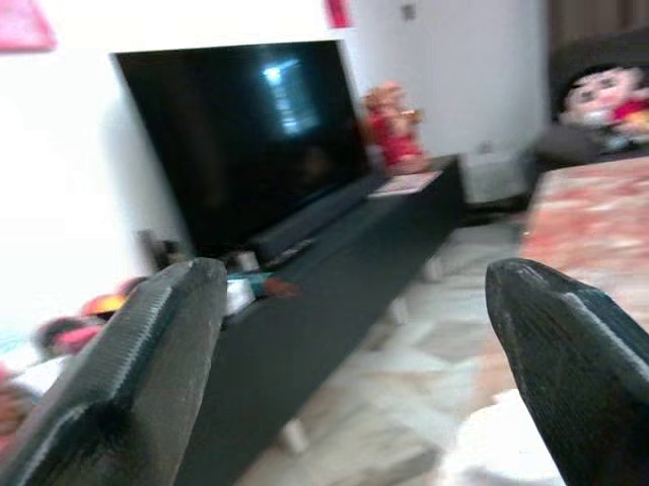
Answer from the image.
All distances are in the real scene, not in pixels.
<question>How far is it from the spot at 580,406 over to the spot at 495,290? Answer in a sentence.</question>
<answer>The real-world distance between the spot at 580,406 and the spot at 495,290 is approximately 33 millimetres.</answer>
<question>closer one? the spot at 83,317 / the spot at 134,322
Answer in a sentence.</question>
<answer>Of the spot at 83,317 and the spot at 134,322, the shallower in depth is the spot at 134,322.</answer>
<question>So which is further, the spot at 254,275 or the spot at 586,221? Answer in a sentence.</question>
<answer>From the camera's viewpoint, the farther of the spot at 254,275 and the spot at 586,221 is the spot at 254,275.</answer>
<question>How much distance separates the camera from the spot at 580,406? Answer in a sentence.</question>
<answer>Looking through the camera, the spot at 580,406 is about 68 millimetres away.</answer>
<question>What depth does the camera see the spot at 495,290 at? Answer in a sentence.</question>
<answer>The distance between the camera and the spot at 495,290 comes out to 97 millimetres.</answer>
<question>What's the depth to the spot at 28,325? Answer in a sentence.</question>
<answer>The estimated depth of the spot at 28,325 from the camera is 926 millimetres.</answer>
